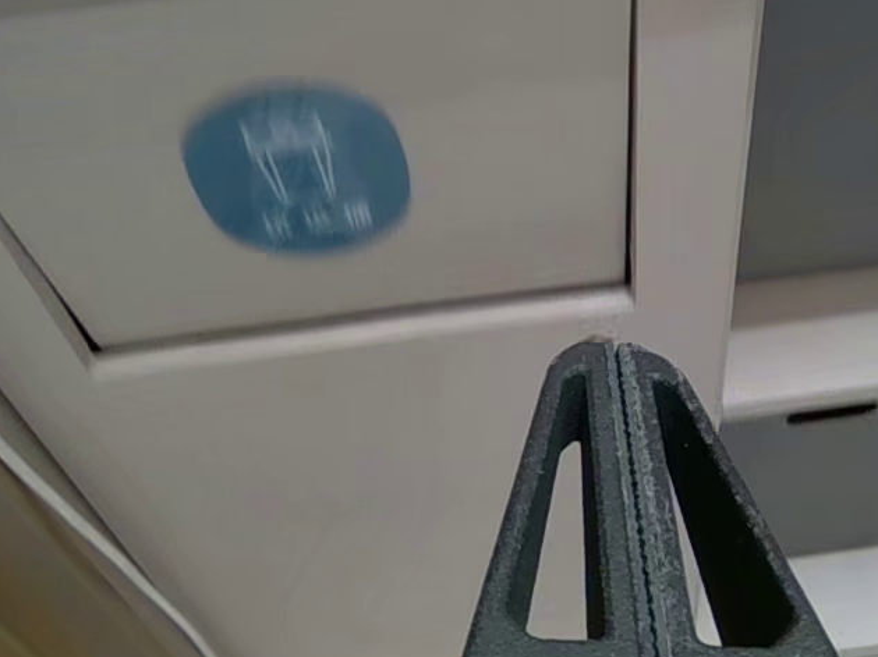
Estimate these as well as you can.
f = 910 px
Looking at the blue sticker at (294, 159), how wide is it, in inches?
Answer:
3.7 in
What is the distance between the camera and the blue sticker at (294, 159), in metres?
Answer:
0.395 m
